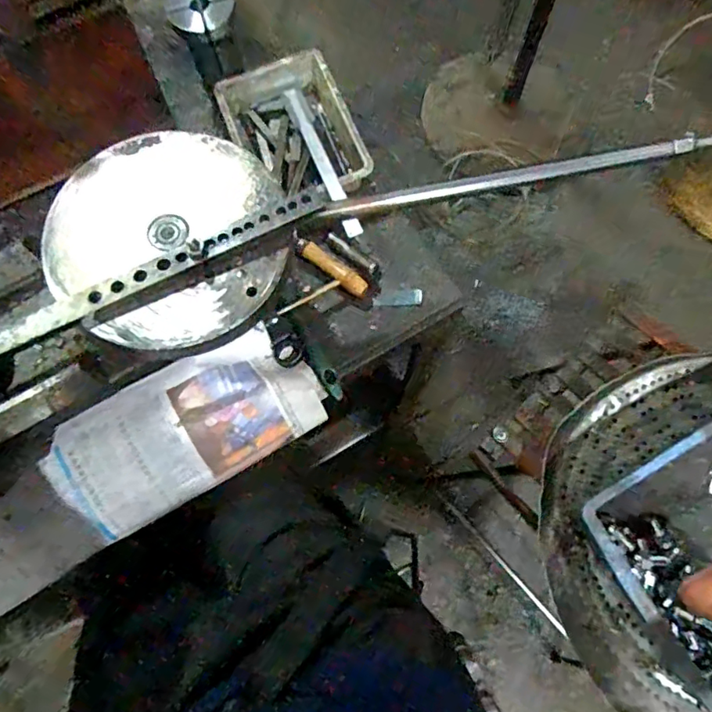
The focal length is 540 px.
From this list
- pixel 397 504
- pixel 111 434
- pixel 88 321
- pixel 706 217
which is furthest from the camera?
pixel 706 217

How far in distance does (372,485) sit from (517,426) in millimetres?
173

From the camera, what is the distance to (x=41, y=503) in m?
0.468

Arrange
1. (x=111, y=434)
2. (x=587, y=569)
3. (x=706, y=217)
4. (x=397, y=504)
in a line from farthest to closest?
(x=706, y=217) → (x=397, y=504) → (x=587, y=569) → (x=111, y=434)

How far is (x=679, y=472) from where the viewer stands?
0.552 metres

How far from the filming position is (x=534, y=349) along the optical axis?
24.45 inches

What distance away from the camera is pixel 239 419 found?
49.6cm

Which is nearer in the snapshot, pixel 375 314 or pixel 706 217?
pixel 375 314

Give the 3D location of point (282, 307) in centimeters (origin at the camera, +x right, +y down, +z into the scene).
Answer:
(-7.3, -4.8, 53.8)

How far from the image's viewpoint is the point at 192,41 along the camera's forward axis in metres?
0.579

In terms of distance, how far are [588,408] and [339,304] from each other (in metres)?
0.282

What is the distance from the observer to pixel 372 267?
22.04 inches

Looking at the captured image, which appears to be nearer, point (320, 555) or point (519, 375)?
point (320, 555)

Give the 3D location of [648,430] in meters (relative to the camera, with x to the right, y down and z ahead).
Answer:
(0.305, 0.078, 0.566)

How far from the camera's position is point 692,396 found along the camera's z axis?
56.8 cm

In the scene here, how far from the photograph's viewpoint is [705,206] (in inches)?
53.59

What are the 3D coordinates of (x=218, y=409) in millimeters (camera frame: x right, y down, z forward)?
(-124, 49, 491)

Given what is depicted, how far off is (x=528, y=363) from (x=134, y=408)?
0.417 metres

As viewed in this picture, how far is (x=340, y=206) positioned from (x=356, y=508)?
0.321 meters

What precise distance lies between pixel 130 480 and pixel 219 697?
0.201 meters

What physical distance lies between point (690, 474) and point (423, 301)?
0.323m

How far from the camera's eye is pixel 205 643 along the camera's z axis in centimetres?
48.2

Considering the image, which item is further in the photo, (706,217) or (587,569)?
(706,217)
